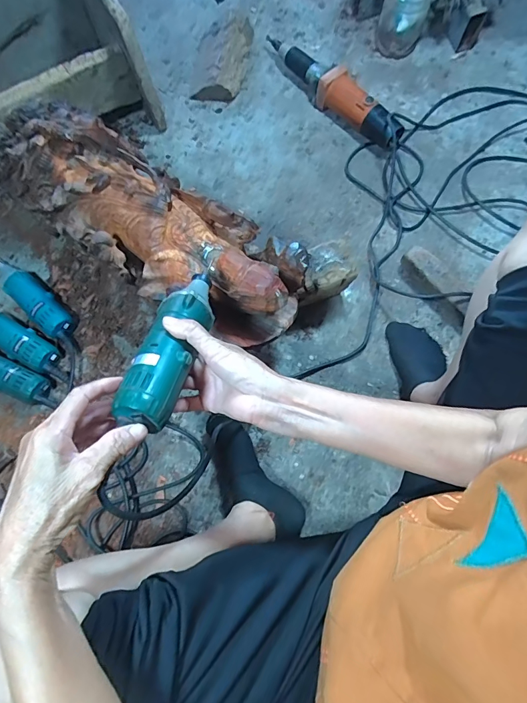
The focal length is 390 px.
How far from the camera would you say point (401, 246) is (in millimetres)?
779

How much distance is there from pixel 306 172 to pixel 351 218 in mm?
142

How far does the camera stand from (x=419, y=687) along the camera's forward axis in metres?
0.223

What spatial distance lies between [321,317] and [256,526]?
1.271 feet

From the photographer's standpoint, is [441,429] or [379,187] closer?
[441,429]

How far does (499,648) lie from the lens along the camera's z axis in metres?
0.208

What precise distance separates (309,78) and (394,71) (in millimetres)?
195

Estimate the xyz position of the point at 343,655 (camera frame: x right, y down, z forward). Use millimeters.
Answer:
(56, 213, 272)

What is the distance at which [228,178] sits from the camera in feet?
2.712

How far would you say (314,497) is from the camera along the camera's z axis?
63.9 centimetres

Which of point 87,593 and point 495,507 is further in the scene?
point 87,593

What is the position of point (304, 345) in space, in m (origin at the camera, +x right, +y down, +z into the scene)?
(0.075, -0.010, 0.721)

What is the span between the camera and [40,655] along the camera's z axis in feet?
0.790

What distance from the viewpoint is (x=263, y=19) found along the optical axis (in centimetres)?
98.1

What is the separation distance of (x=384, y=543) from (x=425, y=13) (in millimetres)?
1054

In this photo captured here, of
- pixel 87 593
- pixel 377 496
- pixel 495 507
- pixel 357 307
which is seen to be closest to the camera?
pixel 495 507

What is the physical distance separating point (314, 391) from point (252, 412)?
0.062m

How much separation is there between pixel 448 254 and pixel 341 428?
1.814 ft

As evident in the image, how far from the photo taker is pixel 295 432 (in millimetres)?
375

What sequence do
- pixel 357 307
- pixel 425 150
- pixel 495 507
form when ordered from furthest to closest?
pixel 425 150, pixel 357 307, pixel 495 507

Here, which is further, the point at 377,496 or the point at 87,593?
the point at 377,496

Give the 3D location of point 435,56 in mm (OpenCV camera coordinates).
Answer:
(388, -664, 895)

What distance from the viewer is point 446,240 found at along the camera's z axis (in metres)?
0.771
